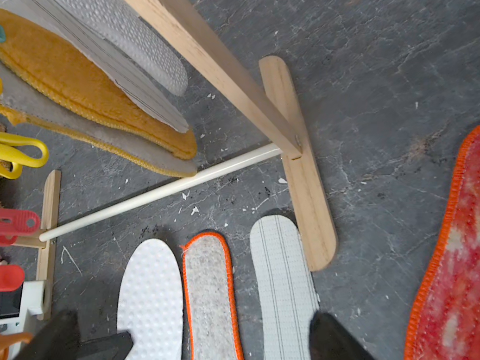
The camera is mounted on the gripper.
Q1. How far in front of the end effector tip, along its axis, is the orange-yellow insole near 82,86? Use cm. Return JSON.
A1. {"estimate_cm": 17.8}

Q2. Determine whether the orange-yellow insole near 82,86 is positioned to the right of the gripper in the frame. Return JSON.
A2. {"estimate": false}

